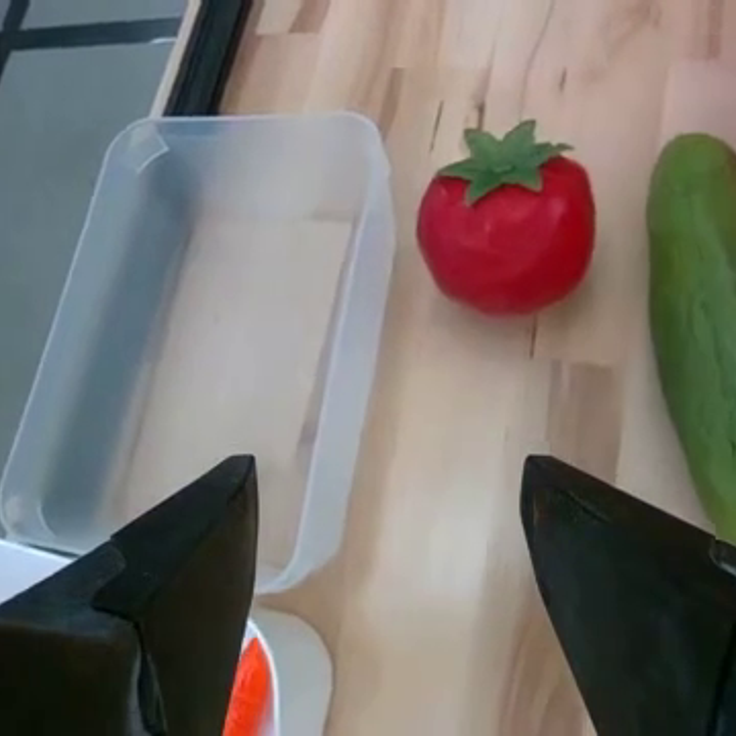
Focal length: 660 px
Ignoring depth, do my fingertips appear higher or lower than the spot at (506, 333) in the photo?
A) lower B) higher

A

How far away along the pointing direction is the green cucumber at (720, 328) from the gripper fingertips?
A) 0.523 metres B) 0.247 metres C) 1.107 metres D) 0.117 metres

D

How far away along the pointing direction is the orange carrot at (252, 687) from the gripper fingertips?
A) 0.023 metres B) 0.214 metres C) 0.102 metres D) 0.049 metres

C

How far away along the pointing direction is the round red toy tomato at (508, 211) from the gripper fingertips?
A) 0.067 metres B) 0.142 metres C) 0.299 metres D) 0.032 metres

B

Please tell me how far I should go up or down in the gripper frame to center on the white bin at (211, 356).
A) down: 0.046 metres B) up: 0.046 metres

A

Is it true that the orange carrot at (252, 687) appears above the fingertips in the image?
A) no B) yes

A

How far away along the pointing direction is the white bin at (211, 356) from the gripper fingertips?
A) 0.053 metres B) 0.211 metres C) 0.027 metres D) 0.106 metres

B

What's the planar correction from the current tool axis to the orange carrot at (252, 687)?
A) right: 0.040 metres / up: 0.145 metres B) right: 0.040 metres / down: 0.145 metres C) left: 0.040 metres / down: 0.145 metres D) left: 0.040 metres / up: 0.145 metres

C

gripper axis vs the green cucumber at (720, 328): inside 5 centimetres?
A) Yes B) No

B

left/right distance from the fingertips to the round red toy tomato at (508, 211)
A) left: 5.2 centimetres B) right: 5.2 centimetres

B

